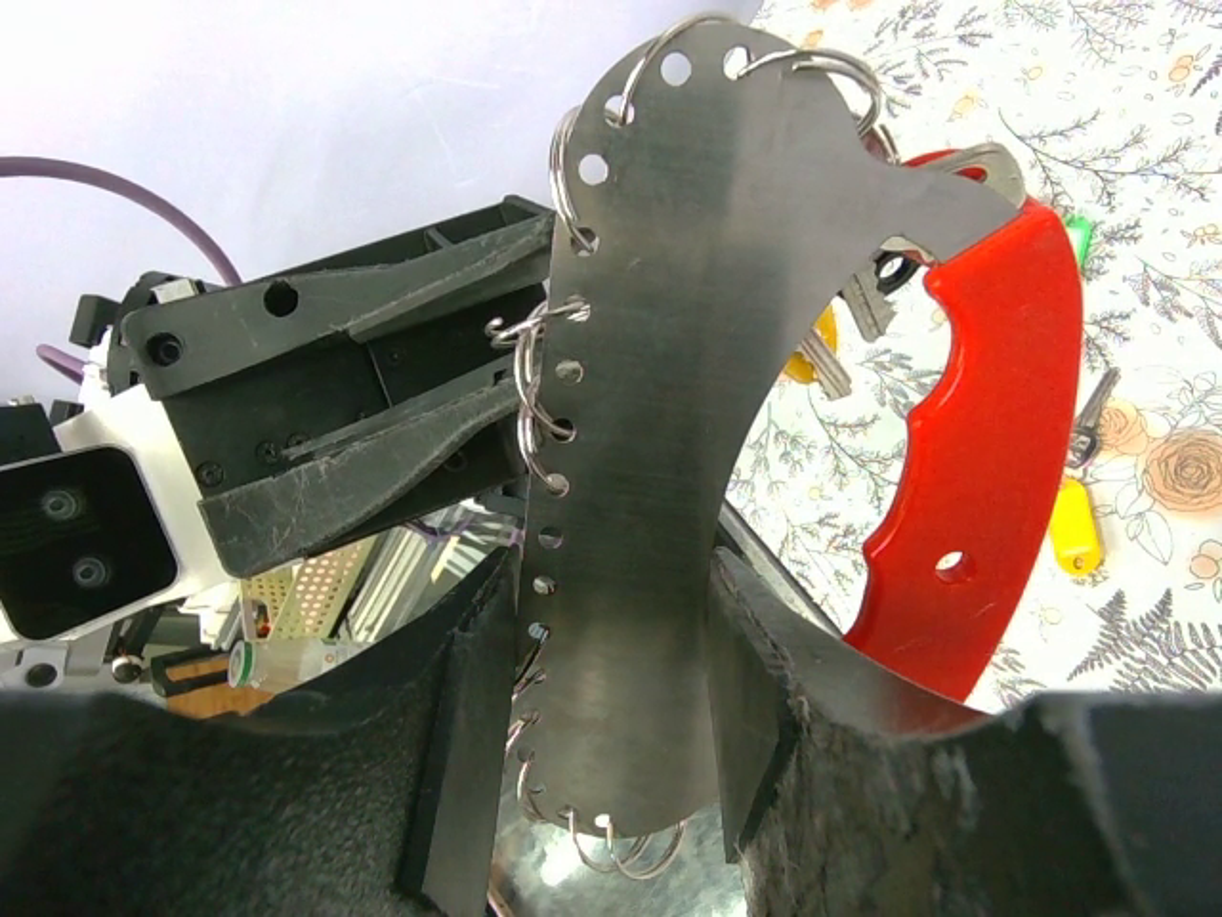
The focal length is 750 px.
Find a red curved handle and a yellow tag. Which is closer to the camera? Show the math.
Red curved handle: at (990, 430), depth ≈ 11.9 cm
Yellow tag: at (1075, 533), depth ≈ 36.2 cm
Depths: 11.9 < 36.2
Closer to the camera: red curved handle
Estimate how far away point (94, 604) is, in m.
0.167
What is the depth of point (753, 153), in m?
0.107
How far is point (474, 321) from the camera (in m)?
0.181
